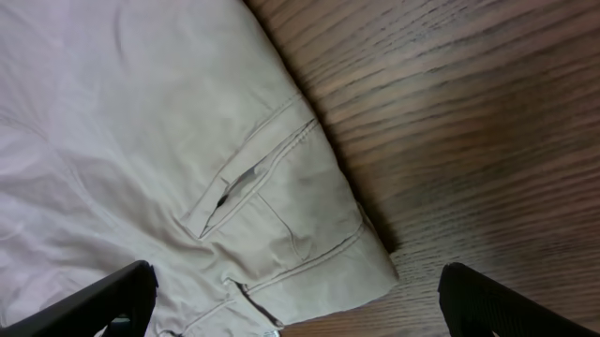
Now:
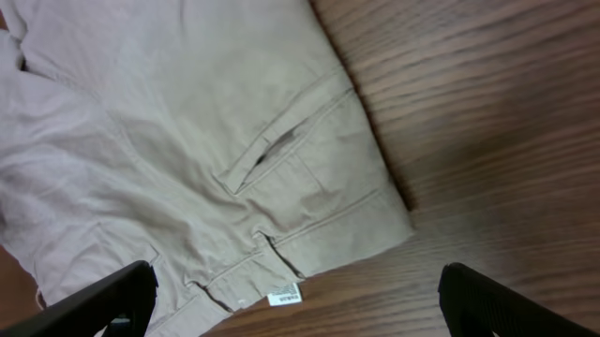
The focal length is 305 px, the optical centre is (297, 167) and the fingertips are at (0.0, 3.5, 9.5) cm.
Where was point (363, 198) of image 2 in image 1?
[336, 247]
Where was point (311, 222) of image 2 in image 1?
[283, 270]
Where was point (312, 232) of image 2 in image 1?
[285, 281]
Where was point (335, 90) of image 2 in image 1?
[293, 124]
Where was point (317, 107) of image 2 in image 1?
[274, 144]
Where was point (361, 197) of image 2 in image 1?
[333, 245]
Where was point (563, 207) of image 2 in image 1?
[570, 246]
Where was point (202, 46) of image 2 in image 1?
[146, 76]
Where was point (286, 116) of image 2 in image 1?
[242, 155]
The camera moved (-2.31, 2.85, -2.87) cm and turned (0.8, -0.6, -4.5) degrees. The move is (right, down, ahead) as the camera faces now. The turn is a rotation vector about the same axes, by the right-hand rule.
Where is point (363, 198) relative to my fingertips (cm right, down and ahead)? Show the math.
Same point in image 1: (336, 247)
Lens distortion: small
Corrected for the turn = (336, 247) rotated by (-0.8, 0.6, 4.5) degrees = (333, 255)
Parallax in y = 255 - 198 = 57 px
Pixels from centre = 255 - 167 = 88 px
Depth = (focal length * move down - pixels from centre * move ahead) / parallax = (305 * 2.85 - 88 * (-2.87)) / 57 = (869.25 - (-252.56)) / 57 = 1121.81 / 57 = 19.7 cm
Right of the camera = (x - centre x) * depth / focal length = (363 - 297) * 19.7 / 305 = 4.3 cm
Down from the camera = (y - centre y) * depth / focal length = (198 - 167) * 19.7 / 305 = 2.0 cm
Offset = (right, down, depth) - fingertips = (4.3, 2.0, 19.7) - (0.0, 3.5, 9.5) = (4.3, -1.5, 10.2) cm
Would the fingertips close on that exact spot? no
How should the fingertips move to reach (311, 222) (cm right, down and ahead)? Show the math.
Same point in image 1: (283, 270)
Lens distortion: small
Corrected for the turn = (283, 270) rotated by (-0.8, 0.6, 4.5) degrees = (278, 273)
Parallax in y = 273 - 222 = 51 px
Pixels from centre = 273 - 167 = 106 px
Depth = (focal length * move down - pixels from centre * move ahead) / parallax = (305 * 2.85 - 106 * (-2.87)) / 51 = (869.25 - (-304.22)) / 51 = 1173.47 / 51 = 23.0 cm
Right of the camera = (x - centre x) * depth / focal length = (311 - 297) * 23.0 / 305 = 1.1 cm
Down from the camera = (y - centre y) * depth / focal length = (222 - 167) * 23.0 / 305 = 4.1 cm
Offset = (right, down, depth) - fingertips = (1.1, 4.1, 23.0) - (0.0, 3.5, 9.5) = (1.1, 0.6, 13.5) cm
Would the fingertips close on that exact spot? no
